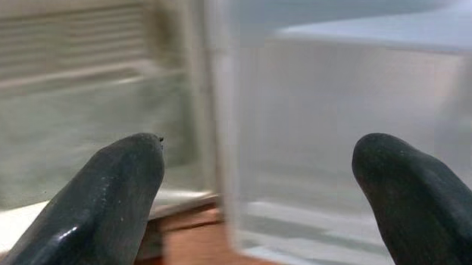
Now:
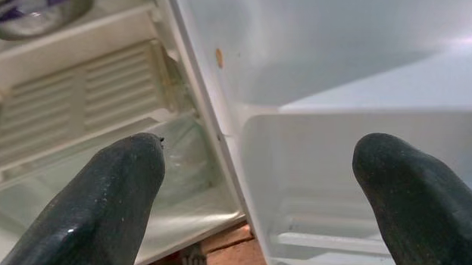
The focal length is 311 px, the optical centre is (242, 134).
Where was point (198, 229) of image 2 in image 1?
[162, 204]
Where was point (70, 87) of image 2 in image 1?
[48, 29]
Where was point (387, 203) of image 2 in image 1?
on the gripper
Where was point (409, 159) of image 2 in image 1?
on the gripper
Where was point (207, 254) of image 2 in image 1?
[168, 234]
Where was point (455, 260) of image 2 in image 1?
on the gripper
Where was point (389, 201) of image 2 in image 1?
on the gripper
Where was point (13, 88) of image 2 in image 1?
out of view
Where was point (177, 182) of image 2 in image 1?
hidden
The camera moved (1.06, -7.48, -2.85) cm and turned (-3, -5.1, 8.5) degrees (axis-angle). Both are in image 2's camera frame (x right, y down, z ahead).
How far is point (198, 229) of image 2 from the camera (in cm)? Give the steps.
In image 1: (162, 204)
Lens distortion: small
Without the rotation = (162, 204) rotated by (3, 5.1, -8.5) degrees = (201, 195)
Disparity in y = 195 - 229 = -34 px
Pixels from centre = 195 - 134 = 61 px
Depth = (focal length · move down - pixels from centre · move ahead) / disparity = (311 · (-7.48) - 61 · (-2.85)) / (-34) = (-2326.28 - (-173.85)) / (-34) = -2152.43 / (-34) = 63.3 cm
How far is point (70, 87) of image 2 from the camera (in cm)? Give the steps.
In image 1: (48, 29)
Lens distortion: small
Without the rotation = (48, 29) rotated by (3, 5.1, -8.5) degrees = (68, 44)
Disparity in y = 44 - 87 = -43 px
Pixels from centre = 44 - 134 = -90 px
Depth = (focal length · move down - pixels from centre · move ahead) / disparity = (311 · (-7.48) - (-90) · (-2.85)) / (-43) = (-2326.28 - 256.5) / (-43) = -2582.78 / (-43) = 60.1 cm
